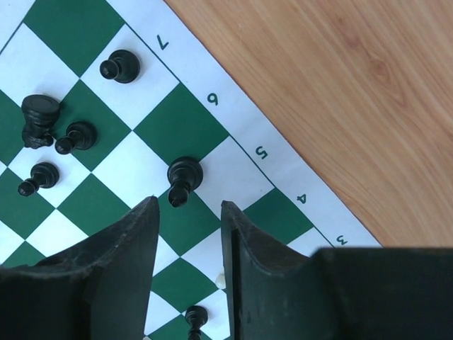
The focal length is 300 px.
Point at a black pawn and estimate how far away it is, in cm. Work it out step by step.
Pixel: (121, 67)
Edge pixels: (116, 81), (125, 50)
Size in the image = sqrt((125 - 116)**2 + (81 - 50)**2) = 32 px
True size ~ 1.6 cm
Depth = focal length * true size / size in the image = 300 * 1.6 / 32 = 15.0 cm
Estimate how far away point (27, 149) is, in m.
0.173
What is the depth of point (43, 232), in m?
0.196
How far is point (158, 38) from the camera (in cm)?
14.4
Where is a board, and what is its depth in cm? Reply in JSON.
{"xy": [32, 47], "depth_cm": 15.1}
